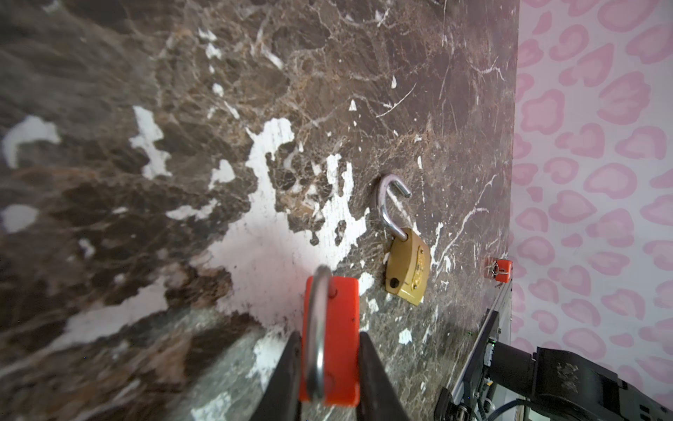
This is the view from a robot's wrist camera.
Based on this photo, what's the distance between the red padlock near (342, 302) and point (175, 208)? Answer: Approximately 6.7 centimeters.
Looking at this photo, what's the depth of the red padlock near (342, 302)? Answer: Approximately 8.9 centimeters.
So how far is point (338, 101) from point (323, 398)? Answer: Approximately 12.7 centimeters.
